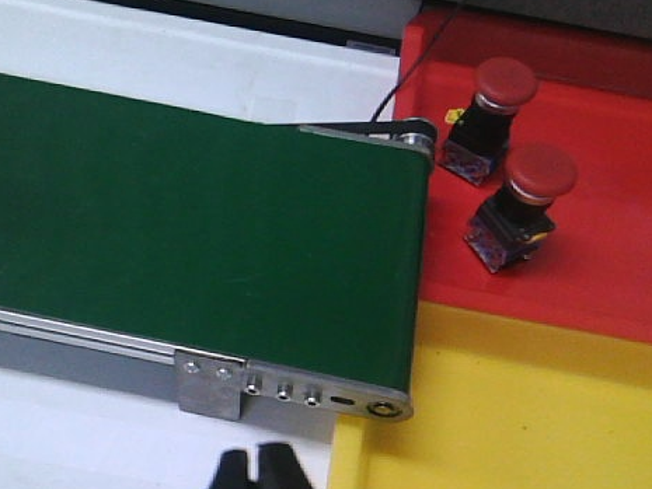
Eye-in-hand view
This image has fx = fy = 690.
Input: The red button near 505,80 should sit in the middle of the final image. Adding canvas is not allowed, only trimming: which side, right or left? Return JSON.
Output: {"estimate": "left"}
Input: If the metal bracket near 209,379 stays put and the red button near 505,80 is nudged so they touch, which way is the red button near 505,80 nudged, left or right, as the camera sees it? Return JSON.
Output: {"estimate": "left"}
Input: Which side of the frame should the arm head for if it wants to avoid the red tray near 617,272: right or left? Return JSON.
Output: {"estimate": "left"}
